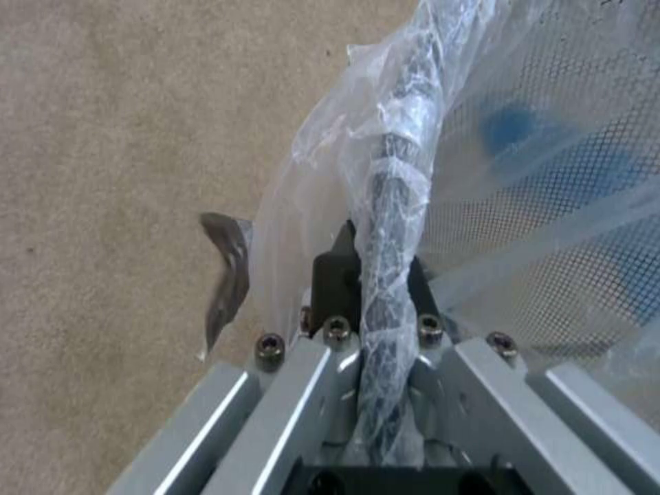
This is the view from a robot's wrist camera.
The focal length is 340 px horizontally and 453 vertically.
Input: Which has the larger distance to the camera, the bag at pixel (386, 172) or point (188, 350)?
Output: point (188, 350)
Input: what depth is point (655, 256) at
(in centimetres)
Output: 18.9
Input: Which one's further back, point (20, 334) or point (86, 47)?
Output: point (86, 47)
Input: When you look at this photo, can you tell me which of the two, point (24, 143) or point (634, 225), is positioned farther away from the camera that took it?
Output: point (24, 143)
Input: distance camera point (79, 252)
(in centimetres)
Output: 36.6
